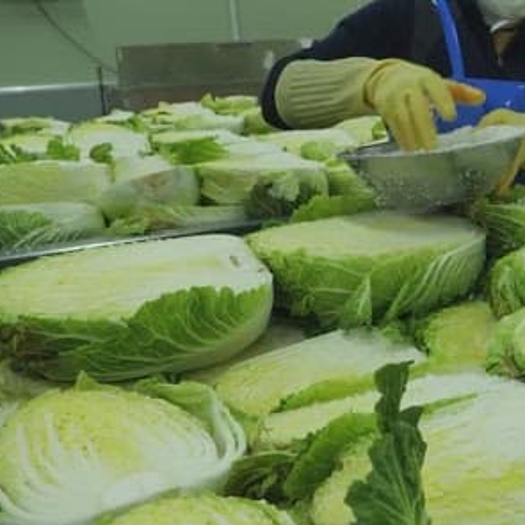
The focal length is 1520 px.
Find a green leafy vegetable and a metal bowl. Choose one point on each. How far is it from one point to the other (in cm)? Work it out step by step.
Green leafy vegetable: pixel (127, 306), depth ~ 161.0 cm
Metal bowl: pixel (438, 168), depth ~ 180.5 cm
Gap in the image plane ~ 36.6 cm
Depth gap = 180.5 - 161.0 = 19.5 cm
Straight-line distance = sqrt(gap in the image plane**2 + depth gap**2) = sqrt(36.6**2 + 19.5**2) = 41.5 cm
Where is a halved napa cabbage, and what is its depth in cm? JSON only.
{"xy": [515, 490], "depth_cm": 133.9}
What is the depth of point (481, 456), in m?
1.36
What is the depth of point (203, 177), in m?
2.20
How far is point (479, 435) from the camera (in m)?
1.38
